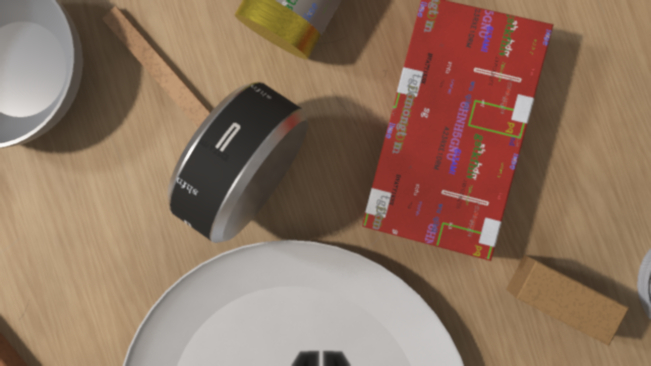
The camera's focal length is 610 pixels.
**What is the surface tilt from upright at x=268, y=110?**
About 41°

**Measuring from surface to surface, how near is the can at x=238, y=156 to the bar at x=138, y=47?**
About 0.7 cm

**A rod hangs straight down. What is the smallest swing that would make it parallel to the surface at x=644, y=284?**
About 0°

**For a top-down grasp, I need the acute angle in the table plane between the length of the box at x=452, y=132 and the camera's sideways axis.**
About 75°

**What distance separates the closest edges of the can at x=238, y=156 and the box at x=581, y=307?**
About 14.1 cm

